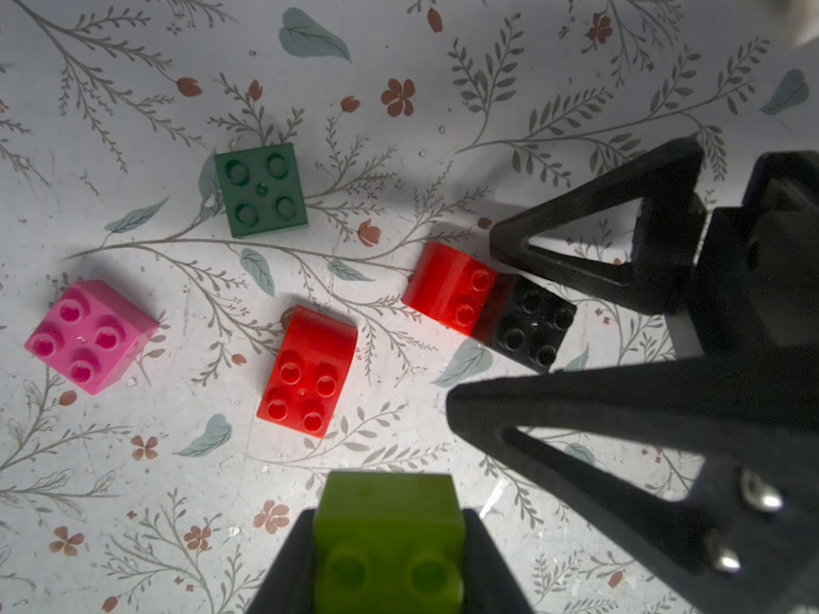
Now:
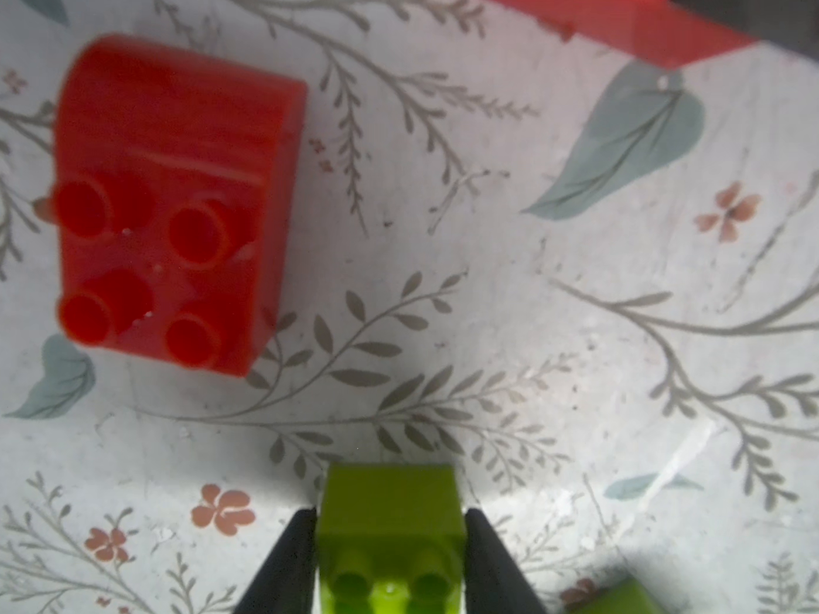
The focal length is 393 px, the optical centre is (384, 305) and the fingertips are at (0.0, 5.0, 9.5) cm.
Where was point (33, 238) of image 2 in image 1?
[226, 369]
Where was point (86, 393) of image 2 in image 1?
[222, 444]
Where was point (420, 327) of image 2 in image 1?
[386, 425]
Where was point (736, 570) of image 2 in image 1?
[522, 564]
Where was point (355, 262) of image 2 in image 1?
[363, 395]
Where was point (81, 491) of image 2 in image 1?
[196, 501]
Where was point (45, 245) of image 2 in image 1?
[231, 373]
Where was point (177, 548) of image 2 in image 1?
[238, 541]
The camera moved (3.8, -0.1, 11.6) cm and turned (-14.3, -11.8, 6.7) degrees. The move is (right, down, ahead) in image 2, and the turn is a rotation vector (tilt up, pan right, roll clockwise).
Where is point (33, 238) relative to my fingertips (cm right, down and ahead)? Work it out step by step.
In image 1: (226, 369)
Lens distortion: small
Corrected for the turn = (226, 369) rotated by (14.3, 11.8, -6.7) degrees = (318, 282)
Parallax in x = 318 - 33 = 285 px
Pixels from centre = 318 - 384 = -66 px
Depth = (focal length * move right - pixels from centre * move ahead) / parallax = (393 * 3.8 - (-66) * 11.6) / 285 = (1493.4 - (-765.6)) / 285 = 2259 / 285 = 7.9 cm
Right of the camera = (x - centre x) * depth / focal length = (33 - 384) * 7.9 / 393 = -7.1 cm
Down from the camera = (y - centre y) * depth / focal length = (238 - 305) * 7.9 / 393 = -1.3 cm
Offset = (right, down, depth) - fingertips = (-7.1, -1.3, 7.9) - (0.0, 5.0, 9.5) = (-7.1, -6.3, -1.6) cm
Would closing now pinch that exact spot? no
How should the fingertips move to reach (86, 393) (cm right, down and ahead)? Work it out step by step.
In image 1: (222, 444)
Lens distortion: small
Corrected for the turn = (222, 444) rotated by (14.3, 11.8, -6.7) degrees = (327, 347)
Parallax in x = 327 - 86 = 241 px
Pixels from centre = 327 - 384 = -57 px
Depth = (focal length * move right - pixels from centre * move ahead) / parallax = (393 * 3.8 - (-57) * 11.6) / 241 = (1493.4 - (-661.2)) / 241 = 2154.6 / 241 = 8.9 cm
Right of the camera = (x - centre x) * depth / focal length = (86 - 384) * 8.9 / 393 = -6.7 cm
Down from the camera = (y - centre y) * depth / focal length = (393 - 305) * 8.9 / 393 = 2.0 cm
Offset = (right, down, depth) - fingertips = (-6.7, 2.0, 8.9) - (0.0, 5.0, 9.5) = (-6.7, -3.0, -0.6) cm
Would closing now pinch that exact spot? no
